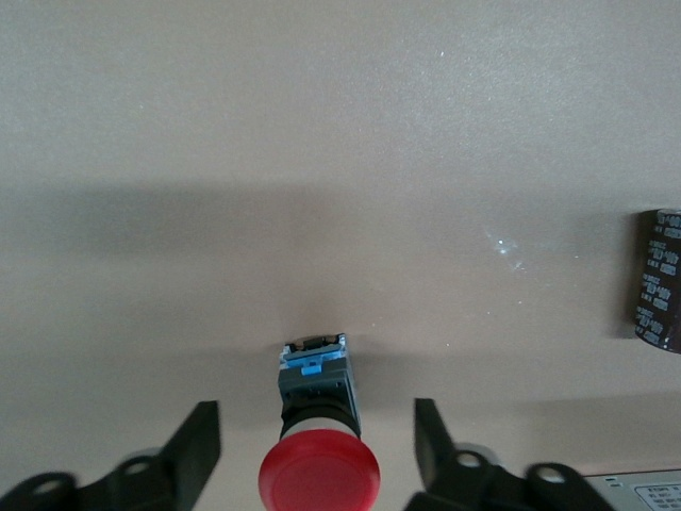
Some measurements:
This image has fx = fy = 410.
Prompt: If I'm looking through this camera, how far away is point column 577, row 50 in inches? Just the number.
Response: 6.6

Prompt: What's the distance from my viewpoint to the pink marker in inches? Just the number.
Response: not in the image

Prompt: For my depth test, please say which of the red button and point column 92, row 193 is the farther object.
Response: point column 92, row 193

Prompt: what's the real distance point column 283, row 350 to point column 197, row 30
Use inches. Just the number.
Response: 5.4

